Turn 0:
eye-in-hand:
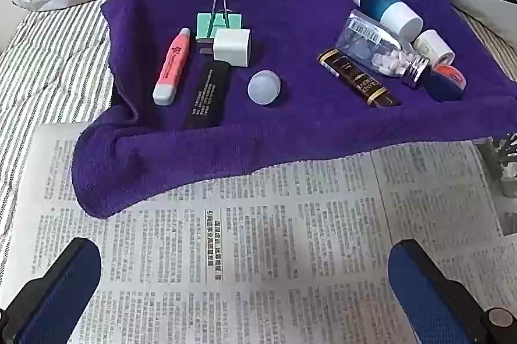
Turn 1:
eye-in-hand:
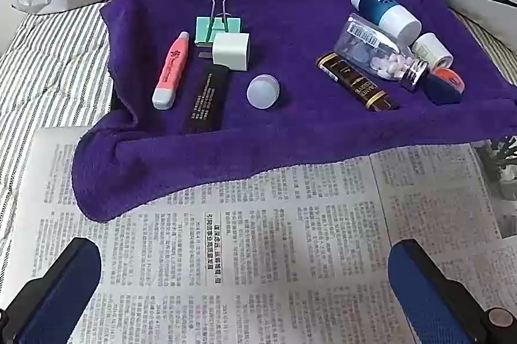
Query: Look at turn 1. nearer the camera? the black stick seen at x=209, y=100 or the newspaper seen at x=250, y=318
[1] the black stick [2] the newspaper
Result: [2] the newspaper
